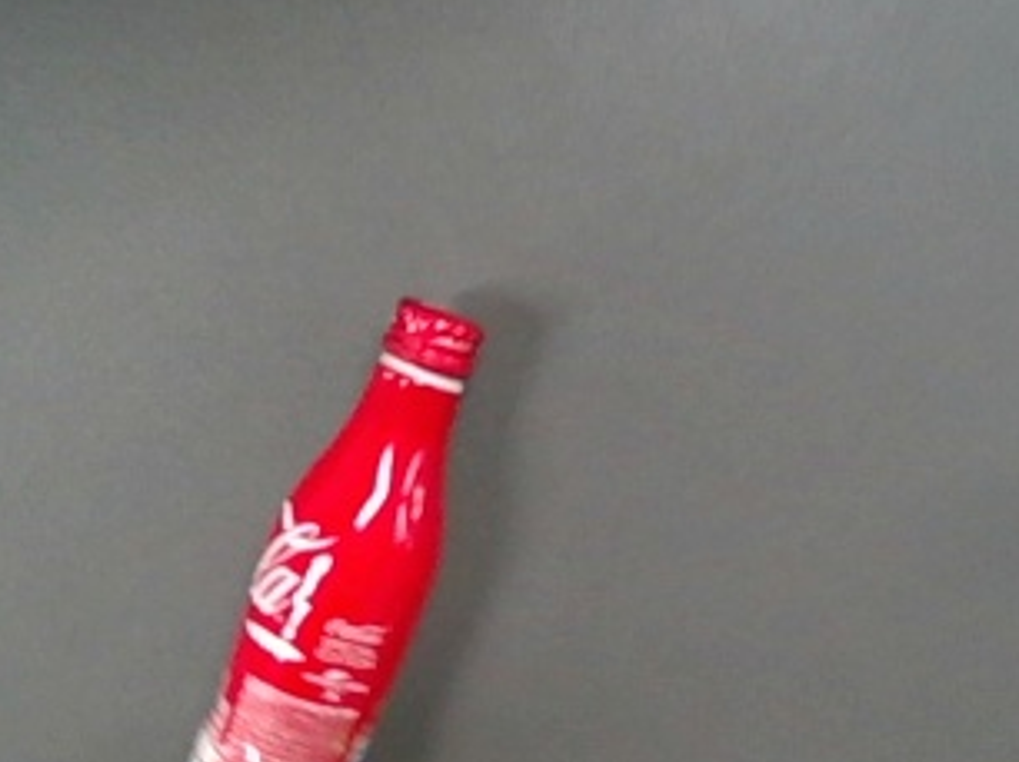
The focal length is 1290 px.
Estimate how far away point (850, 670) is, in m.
0.44
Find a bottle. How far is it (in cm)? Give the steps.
Position in the image: (341, 583)
Edges: (256, 564), (415, 624)
Size in the image = √((415 - 256)² + (624 - 564)²) = 170 px
Actual size ≈ 5.0 cm
Depth = focal length · actual size / size in the image = 1290 · 5.0 / 170 = 37.9 cm
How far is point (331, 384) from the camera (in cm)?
42.3
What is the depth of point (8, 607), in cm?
43.5
